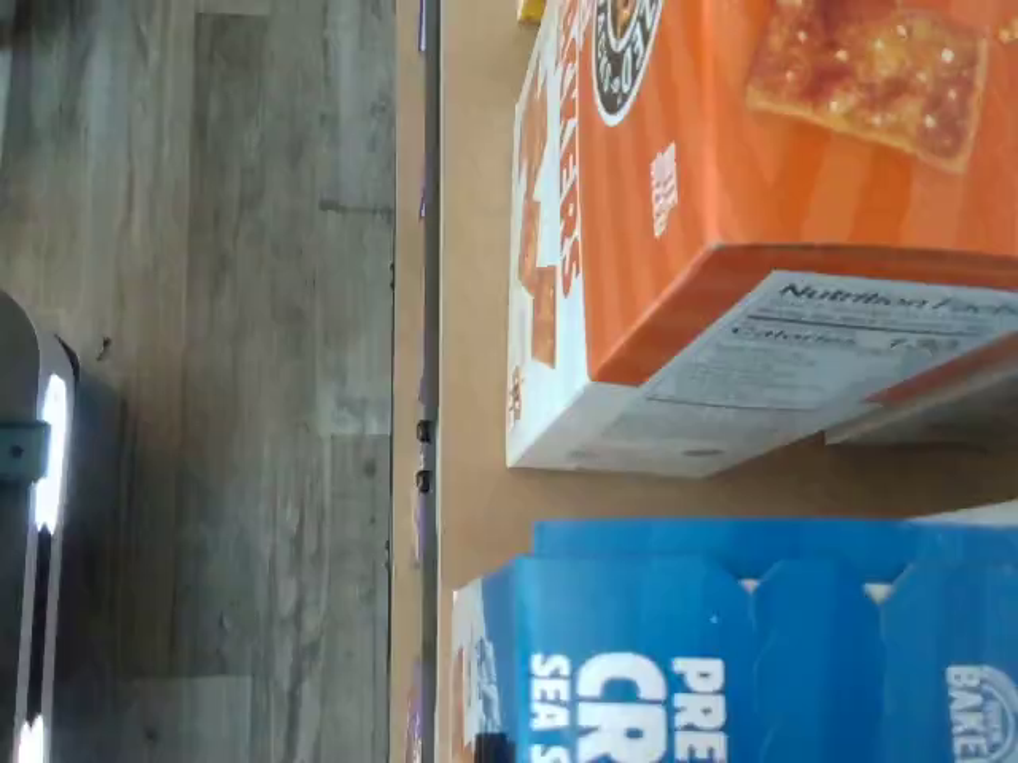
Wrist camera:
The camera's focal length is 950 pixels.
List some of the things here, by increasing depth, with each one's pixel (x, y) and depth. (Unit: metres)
1. orange cracker box: [742, 228]; 0.132 m
2. orange cracker box: [980, 410]; 0.289 m

